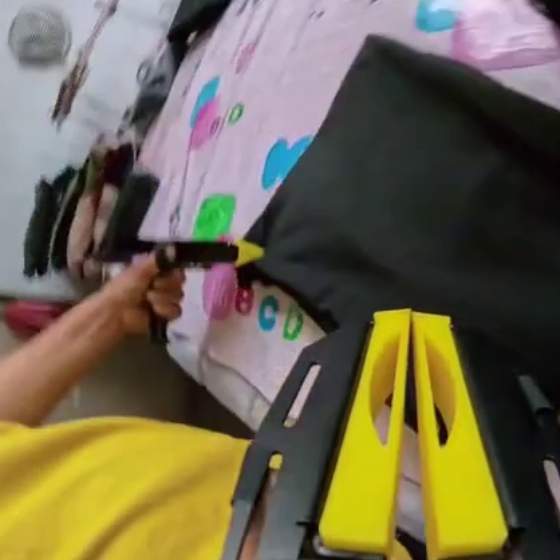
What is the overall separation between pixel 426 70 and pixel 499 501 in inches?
12.85

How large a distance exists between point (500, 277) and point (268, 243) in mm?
283

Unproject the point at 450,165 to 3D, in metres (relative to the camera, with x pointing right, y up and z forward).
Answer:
(0.118, 0.086, 0.244)

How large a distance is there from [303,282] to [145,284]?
0.212 meters

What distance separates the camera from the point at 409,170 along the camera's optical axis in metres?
0.278

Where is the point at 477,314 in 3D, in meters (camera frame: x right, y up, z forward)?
(0.119, -0.020, 0.204)

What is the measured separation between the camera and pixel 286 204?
0.427 meters

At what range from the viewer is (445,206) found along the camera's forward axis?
24.0 centimetres

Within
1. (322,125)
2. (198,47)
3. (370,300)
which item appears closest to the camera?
(370,300)

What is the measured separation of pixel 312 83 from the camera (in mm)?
508

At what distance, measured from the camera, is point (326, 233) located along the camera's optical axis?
1.145ft

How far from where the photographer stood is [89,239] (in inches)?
61.61

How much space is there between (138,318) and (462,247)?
1.280 ft

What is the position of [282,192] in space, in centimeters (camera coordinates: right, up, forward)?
(0.0, 10.3, 44.5)

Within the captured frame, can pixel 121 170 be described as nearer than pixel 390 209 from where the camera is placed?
No

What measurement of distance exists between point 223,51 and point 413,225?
0.904 meters

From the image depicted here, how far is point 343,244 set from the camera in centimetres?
32.5

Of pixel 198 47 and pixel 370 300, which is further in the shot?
pixel 198 47

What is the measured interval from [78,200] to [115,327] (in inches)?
52.50

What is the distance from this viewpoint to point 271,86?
61.1cm

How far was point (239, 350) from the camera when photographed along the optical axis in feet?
1.696

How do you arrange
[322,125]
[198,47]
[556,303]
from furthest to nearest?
[198,47]
[322,125]
[556,303]

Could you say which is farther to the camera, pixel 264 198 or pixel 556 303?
pixel 264 198
